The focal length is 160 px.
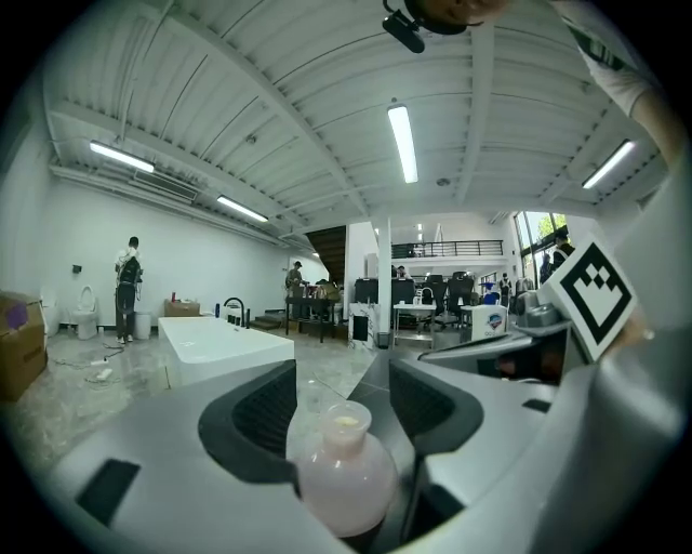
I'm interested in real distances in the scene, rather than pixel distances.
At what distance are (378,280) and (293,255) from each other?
11.736 feet

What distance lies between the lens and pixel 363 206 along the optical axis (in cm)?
335.2

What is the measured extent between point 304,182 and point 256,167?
89.8cm

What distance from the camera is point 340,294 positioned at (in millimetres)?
4235

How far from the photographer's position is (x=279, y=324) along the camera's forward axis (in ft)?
14.447

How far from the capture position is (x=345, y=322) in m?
3.709

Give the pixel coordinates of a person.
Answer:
(130,286)

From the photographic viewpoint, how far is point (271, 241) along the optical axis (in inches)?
191.67

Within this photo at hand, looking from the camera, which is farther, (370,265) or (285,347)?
(370,265)

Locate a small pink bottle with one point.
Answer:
(344,475)

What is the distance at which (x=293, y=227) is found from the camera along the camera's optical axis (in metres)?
4.582

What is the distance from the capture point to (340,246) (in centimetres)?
473.2

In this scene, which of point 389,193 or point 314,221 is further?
point 314,221

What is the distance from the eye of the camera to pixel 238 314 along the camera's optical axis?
1.552 m

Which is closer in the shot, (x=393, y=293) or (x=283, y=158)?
(x=283, y=158)

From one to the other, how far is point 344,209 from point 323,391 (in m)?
3.669

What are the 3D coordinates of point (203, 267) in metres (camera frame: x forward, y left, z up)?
(3.244, 3.466, 0.268)

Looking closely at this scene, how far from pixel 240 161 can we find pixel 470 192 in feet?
14.004

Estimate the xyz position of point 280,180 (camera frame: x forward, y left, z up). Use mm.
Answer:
(2675, 1226, 1853)
